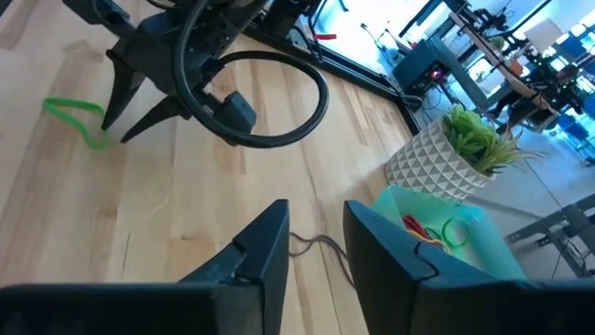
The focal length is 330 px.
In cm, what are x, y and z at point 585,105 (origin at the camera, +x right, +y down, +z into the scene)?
(360.3, -77.1, 408.5)

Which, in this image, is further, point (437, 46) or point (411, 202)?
point (437, 46)

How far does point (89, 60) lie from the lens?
0.361m

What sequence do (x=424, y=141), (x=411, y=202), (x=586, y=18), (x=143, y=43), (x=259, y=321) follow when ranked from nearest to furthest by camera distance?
(x=259, y=321), (x=143, y=43), (x=411, y=202), (x=424, y=141), (x=586, y=18)

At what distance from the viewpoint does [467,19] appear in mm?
3604

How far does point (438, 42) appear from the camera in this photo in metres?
3.509

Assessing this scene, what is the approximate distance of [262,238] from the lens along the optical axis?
77 mm

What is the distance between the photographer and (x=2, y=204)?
0.777 ft

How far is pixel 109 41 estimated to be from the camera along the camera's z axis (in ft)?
1.299

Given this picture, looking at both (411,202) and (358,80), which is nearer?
(411,202)

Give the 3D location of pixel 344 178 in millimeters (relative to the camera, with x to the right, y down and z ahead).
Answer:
(71, 16, 504)

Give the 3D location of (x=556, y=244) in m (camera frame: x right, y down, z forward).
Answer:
(2.247, 0.665, 2.852)

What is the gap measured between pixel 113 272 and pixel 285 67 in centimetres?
46.6

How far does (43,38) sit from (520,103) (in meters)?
4.137

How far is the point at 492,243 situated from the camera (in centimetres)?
54.4

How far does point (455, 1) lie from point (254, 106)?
4.109 meters

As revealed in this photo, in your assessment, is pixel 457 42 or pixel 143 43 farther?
pixel 457 42

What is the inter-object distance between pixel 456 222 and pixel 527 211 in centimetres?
358.1

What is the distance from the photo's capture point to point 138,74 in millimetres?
289

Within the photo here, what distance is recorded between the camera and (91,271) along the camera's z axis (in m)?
0.244

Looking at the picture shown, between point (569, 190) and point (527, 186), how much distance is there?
477 mm

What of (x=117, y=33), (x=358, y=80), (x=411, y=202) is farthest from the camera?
(x=358, y=80)

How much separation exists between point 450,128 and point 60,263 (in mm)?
513
